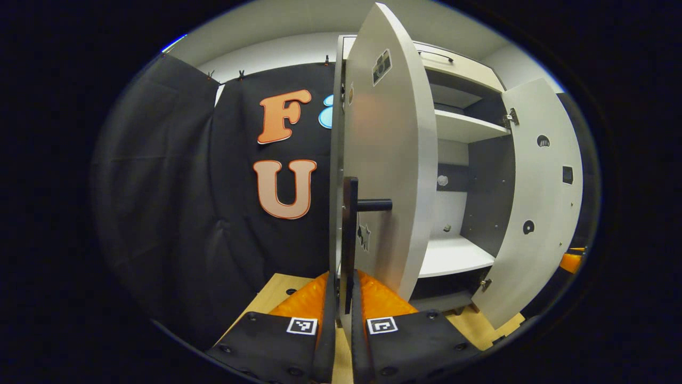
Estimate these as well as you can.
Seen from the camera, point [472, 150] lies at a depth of 49.3 centimetres.
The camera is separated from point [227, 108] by 67.5 centimetres.
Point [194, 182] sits 65.1 centimetres from the camera.
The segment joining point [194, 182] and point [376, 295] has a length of 97.2 centimetres.
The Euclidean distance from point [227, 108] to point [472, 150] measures 120.0 centimetres.
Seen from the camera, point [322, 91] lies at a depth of 65.2 centimetres.
